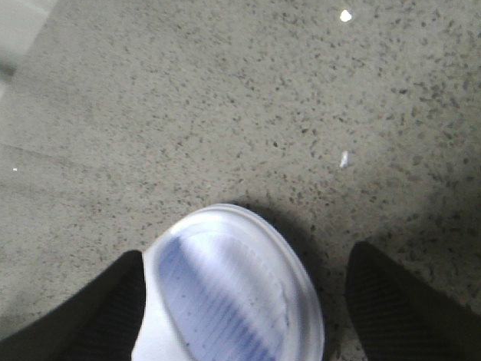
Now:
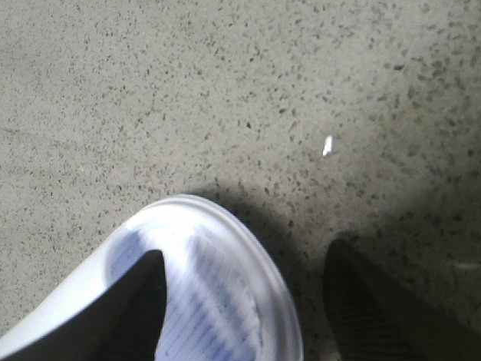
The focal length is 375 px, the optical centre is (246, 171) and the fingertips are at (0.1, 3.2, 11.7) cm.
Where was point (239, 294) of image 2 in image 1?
[268, 285]
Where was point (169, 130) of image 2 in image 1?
[205, 150]
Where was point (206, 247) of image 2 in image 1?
[240, 246]
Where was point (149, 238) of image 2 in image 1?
[190, 243]
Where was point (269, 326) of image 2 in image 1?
[294, 315]
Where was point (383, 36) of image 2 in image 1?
[389, 65]
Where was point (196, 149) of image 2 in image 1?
[229, 166]
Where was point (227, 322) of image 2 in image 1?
[257, 313]
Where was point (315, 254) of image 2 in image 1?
[335, 254]
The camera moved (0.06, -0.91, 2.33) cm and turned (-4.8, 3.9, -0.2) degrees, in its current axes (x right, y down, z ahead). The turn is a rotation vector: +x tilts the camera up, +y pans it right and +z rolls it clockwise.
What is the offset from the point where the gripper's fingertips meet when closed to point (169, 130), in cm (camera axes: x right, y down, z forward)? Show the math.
In image 1: (205, 150)
Lens distortion: small
Corrected for the turn = (205, 150) rotated by (4.8, -3.9, 0.2) degrees = (179, 118)
Disparity in y = 118 − 130 = -12 px
Pixels from centre = 118 − 171 = -53 px
Depth = (focal length × move down − pixels from centre × move ahead) / disparity = (375 × (-0.91) − (-53) × 2.33) / (-12) = (-341.25 − (-123.49)) / (-12) = -217.76 / (-12) = 18.1 cm
Right of the camera = (x − centre x) × depth / focal length = (169 − 246) × 18.1 / 375 = -3.7 cm
Down from the camera = (y − centre y) × depth / focal length = (130 − 171) × 18.1 / 375 = -2.0 cm
Offset = (right, down, depth) − fingertips = (-3.7, -2.0, 18.1) − (0.1, 3.2, 11.7) = (-3.8, -5.2, 6.4) cm
Would the fingertips close on that exact spot? no
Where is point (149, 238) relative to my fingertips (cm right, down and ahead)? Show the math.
In image 1: (190, 243)
Lens distortion: small
Corrected for the turn = (190, 243) rotated by (4.8, -3.9, 0.2) degrees = (164, 211)
Disparity in y = 211 − 238 = -27 px
Pixels from centre = 211 − 171 = 40 px
Depth = (focal length × move down − pixels from centre × move ahead) / disparity = (375 × (-0.91) − 40 × 2.33) / (-27) = (-341.25 − 93.2) / (-27) = -434.45 / (-27) = 16.1 cm
Right of the camera = (x − centre x) × depth / focal length = (149 − 246) × 16.1 / 375 = -4.2 cm
Down from the camera = (y − centre y) × depth / focal length = (238 − 171) × 16.1 / 375 = 2.9 cm
Offset = (right, down, depth) − fingertips = (-4.2, 2.9, 16.1) − (0.1, 3.2, 11.7) = (-4.3, -0.3, 4.4) cm
Would the fingertips close on that exact spot? no
